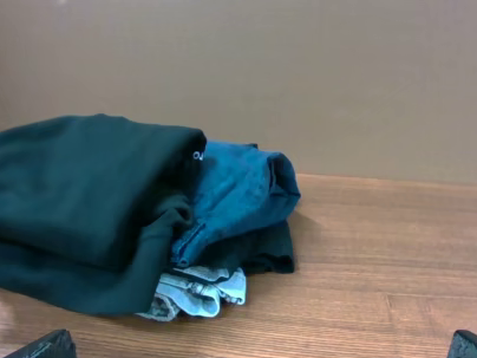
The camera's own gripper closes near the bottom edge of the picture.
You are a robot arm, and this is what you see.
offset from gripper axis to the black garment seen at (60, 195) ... Left: 16 cm / down: 5 cm
